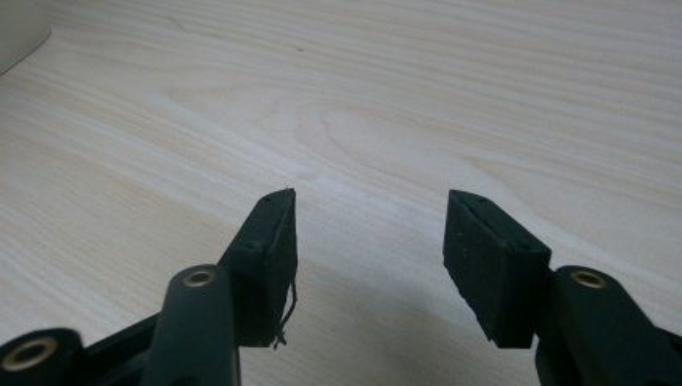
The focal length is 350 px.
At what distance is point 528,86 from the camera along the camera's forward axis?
174mm

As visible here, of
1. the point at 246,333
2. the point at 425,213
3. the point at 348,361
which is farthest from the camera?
the point at 425,213

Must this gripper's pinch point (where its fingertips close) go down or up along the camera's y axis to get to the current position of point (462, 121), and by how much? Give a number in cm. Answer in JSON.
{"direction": "up", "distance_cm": 4.0}

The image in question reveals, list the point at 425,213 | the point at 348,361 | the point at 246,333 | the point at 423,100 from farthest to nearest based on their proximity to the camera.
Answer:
1. the point at 423,100
2. the point at 425,213
3. the point at 348,361
4. the point at 246,333

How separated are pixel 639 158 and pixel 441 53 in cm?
10.4

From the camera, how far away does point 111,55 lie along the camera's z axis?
212mm

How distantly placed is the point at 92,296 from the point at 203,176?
0.205 ft

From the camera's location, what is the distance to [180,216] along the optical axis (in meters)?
0.147

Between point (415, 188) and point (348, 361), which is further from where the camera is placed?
point (415, 188)

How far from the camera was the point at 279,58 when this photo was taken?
0.651 ft

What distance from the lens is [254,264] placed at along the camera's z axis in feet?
0.229

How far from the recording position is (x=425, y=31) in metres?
0.203

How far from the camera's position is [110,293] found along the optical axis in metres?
0.131

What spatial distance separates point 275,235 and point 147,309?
8.3 cm

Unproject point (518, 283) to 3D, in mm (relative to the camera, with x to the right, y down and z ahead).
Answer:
(36, 18, 69)

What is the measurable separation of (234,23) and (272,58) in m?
0.048

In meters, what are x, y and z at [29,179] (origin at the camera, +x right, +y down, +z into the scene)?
(-0.146, -0.006, 0.163)

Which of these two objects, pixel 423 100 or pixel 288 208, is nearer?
pixel 288 208

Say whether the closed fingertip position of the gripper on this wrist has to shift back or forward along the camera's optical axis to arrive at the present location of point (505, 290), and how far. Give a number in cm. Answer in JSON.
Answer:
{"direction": "back", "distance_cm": 4.2}

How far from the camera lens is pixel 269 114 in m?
0.175

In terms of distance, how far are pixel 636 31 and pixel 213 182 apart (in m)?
0.238

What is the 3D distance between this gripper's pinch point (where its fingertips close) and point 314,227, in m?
0.035

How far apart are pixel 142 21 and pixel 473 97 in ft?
0.706

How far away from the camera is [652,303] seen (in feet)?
0.384

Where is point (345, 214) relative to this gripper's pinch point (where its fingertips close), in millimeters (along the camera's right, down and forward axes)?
(-7, 2, 30)

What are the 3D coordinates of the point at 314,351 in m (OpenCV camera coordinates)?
(-0.009, 0.053, 0.116)
